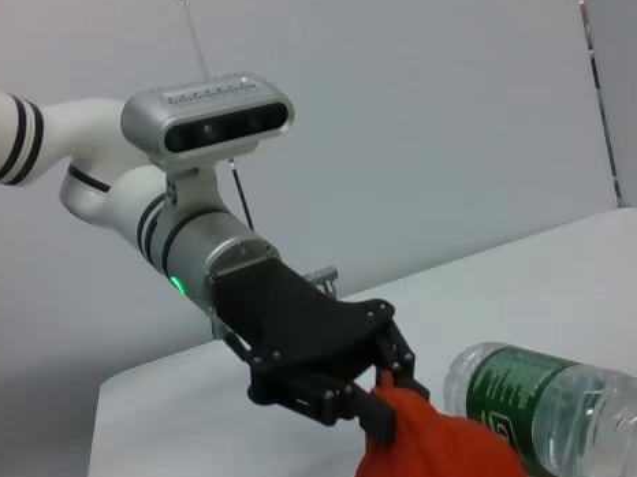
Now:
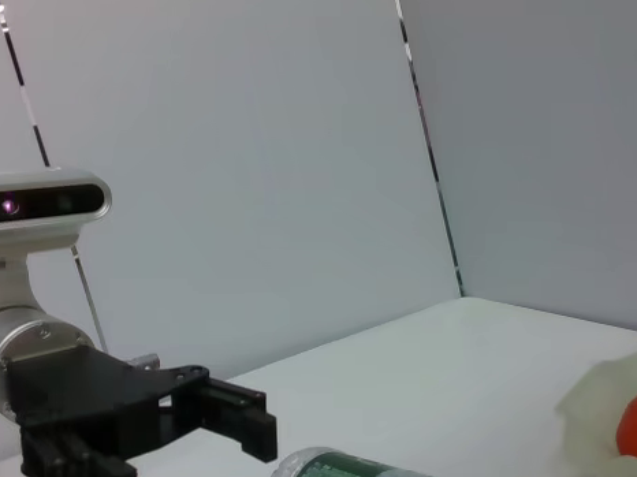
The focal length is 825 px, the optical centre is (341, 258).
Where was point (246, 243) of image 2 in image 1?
[396, 153]
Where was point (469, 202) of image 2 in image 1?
[633, 107]
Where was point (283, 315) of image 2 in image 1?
[432, 225]
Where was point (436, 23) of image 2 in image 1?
out of view
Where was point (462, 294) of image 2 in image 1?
[620, 204]
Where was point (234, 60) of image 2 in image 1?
out of view
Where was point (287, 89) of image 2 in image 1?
out of view
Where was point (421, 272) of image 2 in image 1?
[576, 183]
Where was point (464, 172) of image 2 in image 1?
[628, 74]
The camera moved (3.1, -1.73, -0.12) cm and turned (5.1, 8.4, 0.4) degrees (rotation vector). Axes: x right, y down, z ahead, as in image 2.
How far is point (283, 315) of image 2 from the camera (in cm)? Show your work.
In image 1: (432, 225)
Lens distortion: small
Corrected for the turn = (432, 225) rotated by (-5.1, -8.4, -0.4) degrees = (311, 298)
Parallax in x = 311 − 283 = 28 px
Pixels from centre = 311 − 341 = -30 px
Depth = (focal length × move right − pixels from centre × move ahead) ÷ parallax = (825 × 3.1 − (-30) × (-0.12)) ÷ 28 = (2557.5 − 3.6) ÷ 28 = 2553.9 ÷ 28 = 91.2 cm
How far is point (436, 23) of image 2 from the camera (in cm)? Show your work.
In image 1: out of view, so can't triangulate
Estimated depth ≈ 87.0 cm
